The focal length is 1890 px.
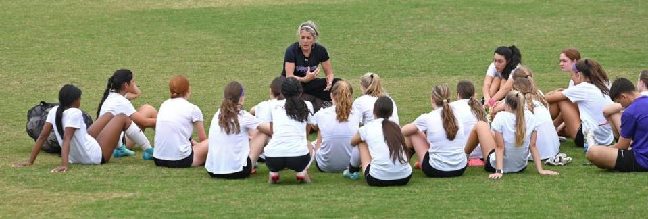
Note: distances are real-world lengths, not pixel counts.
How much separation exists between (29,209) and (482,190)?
163 inches

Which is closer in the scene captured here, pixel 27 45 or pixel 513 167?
pixel 513 167

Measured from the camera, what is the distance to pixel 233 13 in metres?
42.6

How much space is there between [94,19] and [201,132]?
2209cm

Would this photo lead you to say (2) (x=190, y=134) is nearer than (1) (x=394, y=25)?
Yes

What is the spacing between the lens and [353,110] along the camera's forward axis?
762 inches

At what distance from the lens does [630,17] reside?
4147 centimetres

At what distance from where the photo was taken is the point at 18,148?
2233 cm

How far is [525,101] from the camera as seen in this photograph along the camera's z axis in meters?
19.2

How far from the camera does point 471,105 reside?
781 inches

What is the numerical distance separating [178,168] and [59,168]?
4.26 feet

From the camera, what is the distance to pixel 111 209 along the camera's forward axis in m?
16.1

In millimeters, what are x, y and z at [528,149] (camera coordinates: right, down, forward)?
(2058, 397, 18953)

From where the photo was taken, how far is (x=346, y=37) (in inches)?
1524

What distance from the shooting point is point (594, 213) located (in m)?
15.6

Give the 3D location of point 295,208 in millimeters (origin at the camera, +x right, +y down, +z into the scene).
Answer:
(-242, 843, 16062)

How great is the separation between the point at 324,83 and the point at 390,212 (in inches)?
373

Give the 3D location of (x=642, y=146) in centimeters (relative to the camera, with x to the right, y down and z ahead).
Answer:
(309, 36, 1831)

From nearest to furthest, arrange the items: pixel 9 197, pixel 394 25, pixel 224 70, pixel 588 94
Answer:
1. pixel 9 197
2. pixel 588 94
3. pixel 224 70
4. pixel 394 25

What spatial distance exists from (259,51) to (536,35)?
19.6 feet

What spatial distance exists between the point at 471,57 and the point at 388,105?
17.8 meters

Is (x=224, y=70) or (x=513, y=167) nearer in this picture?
(x=513, y=167)

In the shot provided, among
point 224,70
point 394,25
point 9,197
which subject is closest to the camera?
point 9,197
